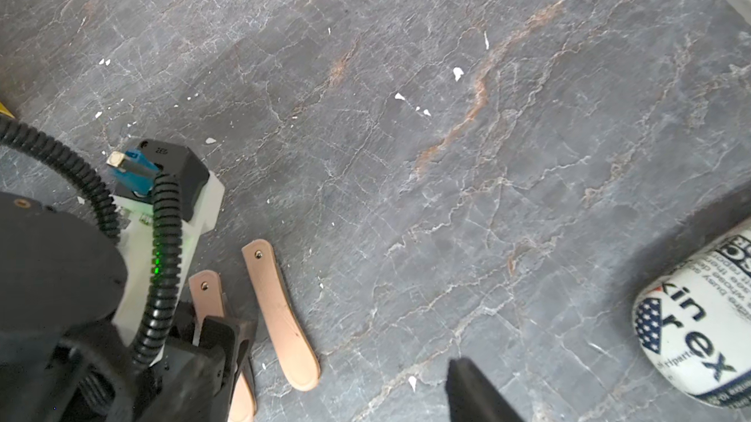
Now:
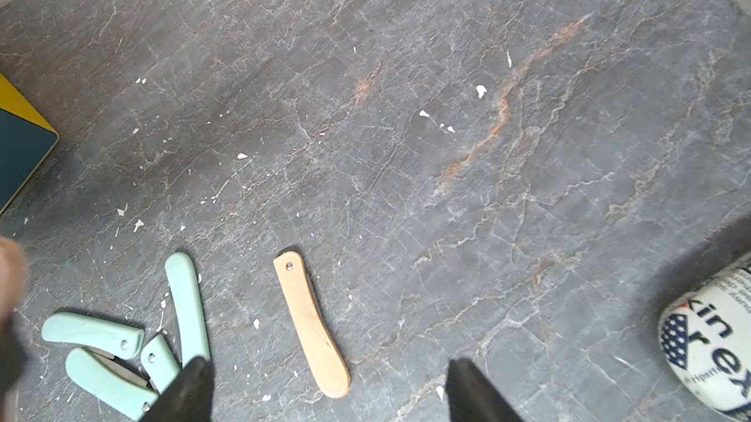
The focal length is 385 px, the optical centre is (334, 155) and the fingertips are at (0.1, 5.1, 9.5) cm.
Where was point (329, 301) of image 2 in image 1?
[299, 291]
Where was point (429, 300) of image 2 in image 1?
[402, 288]
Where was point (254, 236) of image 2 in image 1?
[222, 224]
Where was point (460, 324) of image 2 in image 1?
[434, 312]
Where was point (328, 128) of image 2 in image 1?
[301, 112]
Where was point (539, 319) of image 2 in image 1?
[514, 306]
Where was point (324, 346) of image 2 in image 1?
[293, 337]
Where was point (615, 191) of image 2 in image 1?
[591, 174]
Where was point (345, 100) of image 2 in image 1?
[319, 83]
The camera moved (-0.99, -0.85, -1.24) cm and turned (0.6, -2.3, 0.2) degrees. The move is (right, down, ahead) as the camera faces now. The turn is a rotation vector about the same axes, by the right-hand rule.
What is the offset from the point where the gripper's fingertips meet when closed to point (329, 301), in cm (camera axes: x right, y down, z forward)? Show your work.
In image 1: (299, 291)
Lens distortion: small
With the camera's turn undone = (299, 291) rotated by (-0.6, 2.3, -0.2) degrees = (315, 295)
Disparity in x = 315 - 329 = -14 px
Pixels from centre = 315 - 334 = -19 px
Depth = (focal length * move right - pixels from centre * move ahead) / disparity = (385 * (-0.99) - (-19) * (-1.24)) / (-14) = (-381.15 - 23.56) / (-14) = -404.71 / (-14) = 28.9 cm
Right of the camera ~ -0.4 cm
Down from the camera ~ 10.3 cm
From the fingertips = (right, down, depth) - fingertips = (-0.4, 10.3, 28.9) - (0.1, 5.1, 9.5) = (-0.5, 5.2, 19.4) cm
Is that point where the fingertips would close? no
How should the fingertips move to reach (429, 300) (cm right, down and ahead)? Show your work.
In image 1: (402, 288)
Lens distortion: small
With the camera's turn undone = (402, 288) rotated by (-0.6, 2.3, -0.2) degrees = (419, 293)
Disparity in x = 419 - 429 = -10 px
Pixels from centre = 419 - 334 = 85 px
Depth = (focal length * move right - pixels from centre * move ahead) / disparity = (385 * (-0.99) - 85 * (-1.24)) / (-10) = (-381.15 - (-105.4)) / (-10) = -275.75 / (-10) = 27.6 cm
Right of the camera ~ 6.8 cm
Down from the camera ~ 9.8 cm
From the fingertips = (right, down, depth) - fingertips = (6.8, 9.8, 27.6) - (0.1, 5.1, 9.5) = (6.7, 4.7, 18.1) cm
Is that point where the fingertips would close? no
